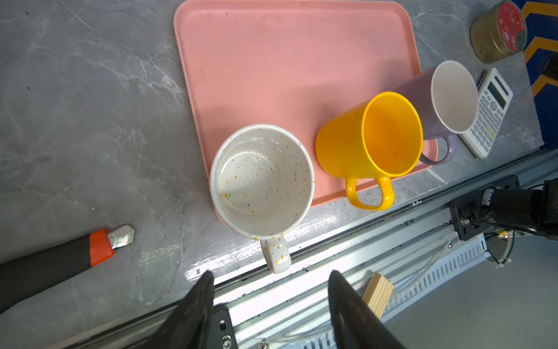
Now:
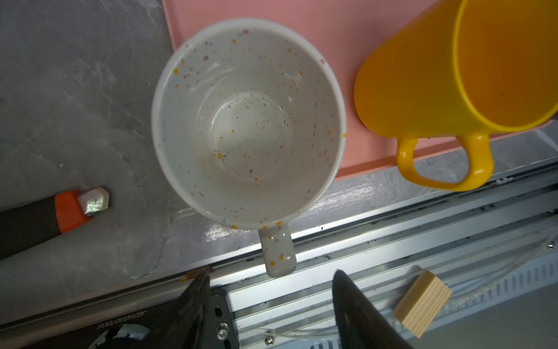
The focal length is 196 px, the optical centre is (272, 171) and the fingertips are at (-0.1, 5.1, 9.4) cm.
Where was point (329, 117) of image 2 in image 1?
[304, 171]
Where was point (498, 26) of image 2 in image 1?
[387, 118]
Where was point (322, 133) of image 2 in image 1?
[301, 180]
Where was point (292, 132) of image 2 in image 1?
[277, 176]
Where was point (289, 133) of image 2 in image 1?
[274, 177]
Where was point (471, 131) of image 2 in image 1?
[379, 175]
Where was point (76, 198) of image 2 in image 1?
[107, 235]
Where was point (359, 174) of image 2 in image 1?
[323, 203]
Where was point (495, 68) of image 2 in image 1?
[390, 137]
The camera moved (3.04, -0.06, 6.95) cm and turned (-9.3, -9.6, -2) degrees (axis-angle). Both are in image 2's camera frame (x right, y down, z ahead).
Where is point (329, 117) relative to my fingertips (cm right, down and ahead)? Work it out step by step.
In image 1: (304, 171)
Lens distortion: small, but non-square pixels can throw off triangulation
Estimated depth ≈ 10.3 cm
Right of the camera ≈ 3.0 cm
Down from the camera ≈ -2.6 cm
Offset = (right, down, depth) - fingertips = (3.0, -2.6, 10.3) - (-0.1, 5.1, 9.4) = (3.1, -7.7, 0.9) cm
Between the fingers? no
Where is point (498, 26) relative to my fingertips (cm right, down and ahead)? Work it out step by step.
In image 1: (387, 118)
Lens distortion: small
Corrected for the turn = (387, 118) rotated by (9.3, 9.6, 2) degrees = (449, 78)
Parallax in y = 78 - 26 = 52 px
Pixels from centre = 78 - 171 = -93 px
Depth = (focal length * move down - pixels from centre * move ahead) / parallax = (196 * (-0.06) - (-93) * 6.95) / 52 = (-11.76 - (-646.35)) / 52 = 634.59 / 52 = 12.2 cm
Right of the camera ≈ 14.1 cm
Down from the camera ≈ -8.4 cm
Offset = (right, down, depth) - fingertips = (14.1, -8.4, 12.2) - (-0.1, 5.1, 9.4) = (14.2, -13.5, 2.8) cm
Between the fingers? no
